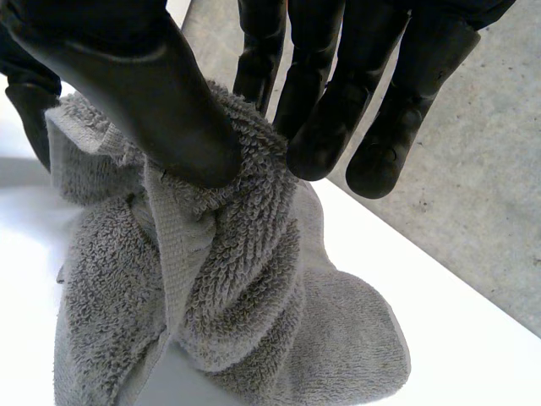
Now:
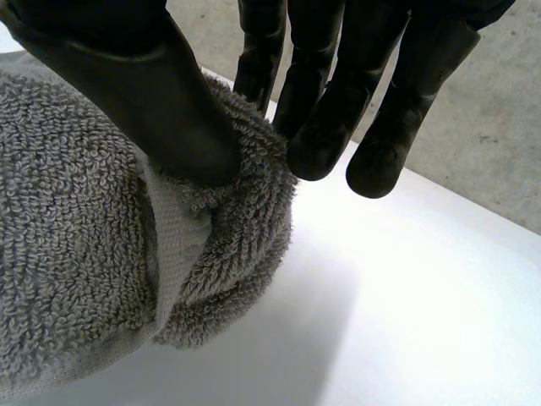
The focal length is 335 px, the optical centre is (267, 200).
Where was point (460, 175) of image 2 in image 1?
[507, 292]
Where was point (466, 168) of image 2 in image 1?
[514, 287]
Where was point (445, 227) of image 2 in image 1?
[490, 356]
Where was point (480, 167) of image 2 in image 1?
[531, 289]
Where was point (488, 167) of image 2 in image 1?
[539, 291]
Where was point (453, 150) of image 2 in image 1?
[503, 266]
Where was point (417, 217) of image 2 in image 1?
[462, 340]
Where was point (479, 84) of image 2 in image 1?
[539, 208]
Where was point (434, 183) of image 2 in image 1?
[479, 295]
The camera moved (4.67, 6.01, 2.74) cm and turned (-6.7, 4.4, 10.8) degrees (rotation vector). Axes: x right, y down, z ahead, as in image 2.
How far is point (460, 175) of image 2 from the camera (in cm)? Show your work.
In image 1: (507, 292)
Lens distortion: small
Without the rotation = (507, 292) rotated by (6.7, -4.4, -10.8) degrees = (475, 207)
Shift in y = 207 - 175 = 32 px
Pixels from centre = 207 - 200 = 7 px
Depth = (focal length * move down - pixels from centre * move ahead) / shift = (335 * 6.01 - 7 * 2.74) / 32 = (2013.35 - 19.18) / 32 = 1994.17 / 32 = 62.3 cm
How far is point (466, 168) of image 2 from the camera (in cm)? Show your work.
In image 1: (514, 287)
Lens distortion: small
Without the rotation = (514, 287) rotated by (6.7, -4.4, -10.8) degrees = (481, 201)
Shift in y = 201 - 168 = 33 px
Pixels from centre = 201 - 200 = 1 px
Depth = (focal length * move down - pixels from centre * move ahead) / shift = (335 * 6.01 - 1 * 2.74) / 33 = (2013.35 - 2.74) / 33 = 2010.61 / 33 = 60.9 cm
